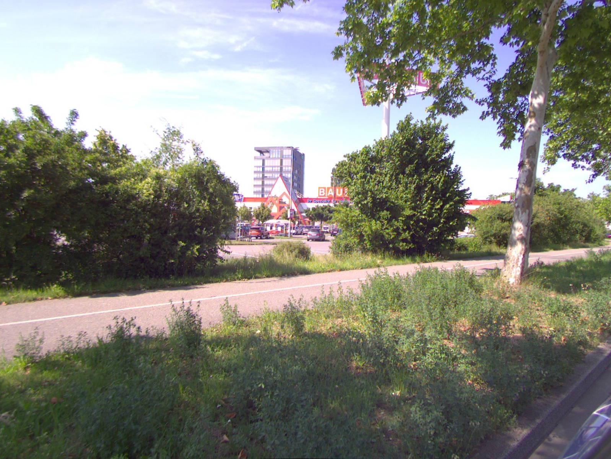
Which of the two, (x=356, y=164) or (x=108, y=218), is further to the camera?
(x=356, y=164)

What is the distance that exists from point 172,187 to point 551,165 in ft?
66.1

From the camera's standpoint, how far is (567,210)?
33.9 metres

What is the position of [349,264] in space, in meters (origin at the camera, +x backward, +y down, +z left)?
(-13.52, 1.20, -1.59)

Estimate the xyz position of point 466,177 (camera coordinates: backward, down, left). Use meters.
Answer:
(-17.79, -2.34, -7.51)

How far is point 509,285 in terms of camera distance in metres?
7.49

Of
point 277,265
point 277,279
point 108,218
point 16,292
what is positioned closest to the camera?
point 16,292

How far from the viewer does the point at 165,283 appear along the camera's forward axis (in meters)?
8.96

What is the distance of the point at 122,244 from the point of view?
9.16m

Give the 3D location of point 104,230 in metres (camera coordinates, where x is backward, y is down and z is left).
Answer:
(-9.85, 0.02, 5.24)

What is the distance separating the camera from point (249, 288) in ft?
28.7

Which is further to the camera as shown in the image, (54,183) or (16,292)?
(54,183)

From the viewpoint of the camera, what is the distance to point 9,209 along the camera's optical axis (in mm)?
8010

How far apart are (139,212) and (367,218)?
9.62m

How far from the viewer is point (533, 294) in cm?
652

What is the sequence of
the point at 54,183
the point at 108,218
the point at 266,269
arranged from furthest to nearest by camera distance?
the point at 266,269
the point at 108,218
the point at 54,183

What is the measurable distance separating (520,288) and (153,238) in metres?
8.31

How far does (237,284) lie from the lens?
9.23m

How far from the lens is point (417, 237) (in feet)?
57.2

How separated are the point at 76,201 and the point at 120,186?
1043 mm

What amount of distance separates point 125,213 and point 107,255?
109 centimetres

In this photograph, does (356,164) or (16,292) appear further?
(356,164)

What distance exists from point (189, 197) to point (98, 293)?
3462 mm
